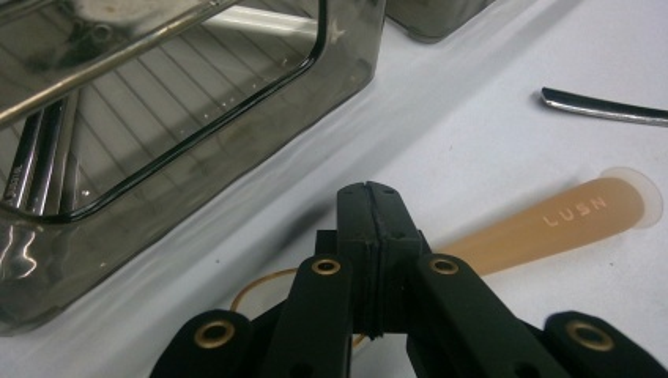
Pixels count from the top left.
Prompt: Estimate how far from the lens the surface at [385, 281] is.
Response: 7.4 centimeters

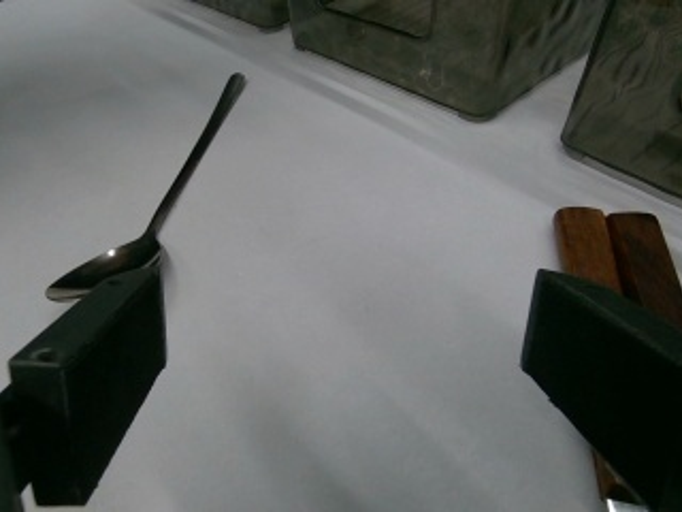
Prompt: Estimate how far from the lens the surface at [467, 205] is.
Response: 19.1 centimeters

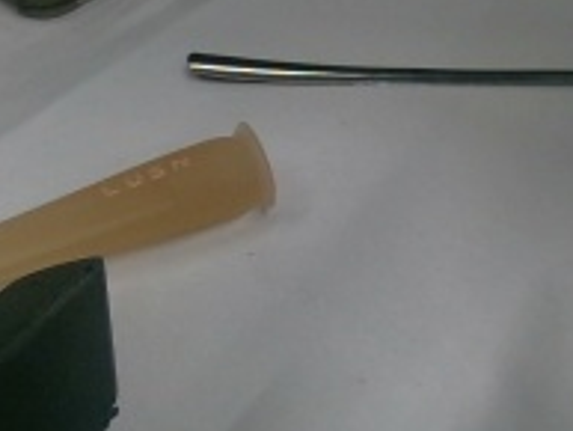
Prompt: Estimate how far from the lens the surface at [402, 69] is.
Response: 19.7 centimeters

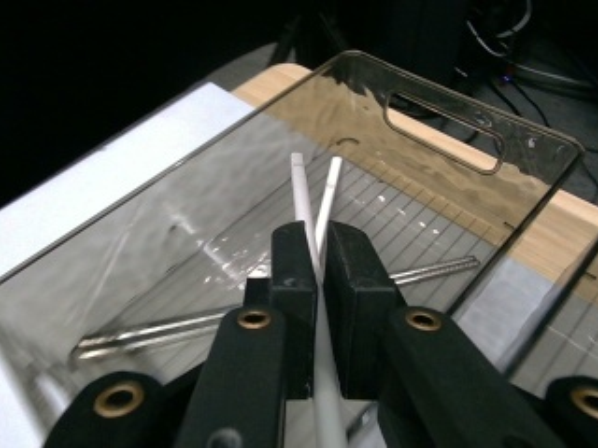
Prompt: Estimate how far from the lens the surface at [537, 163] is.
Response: 23.0 centimeters

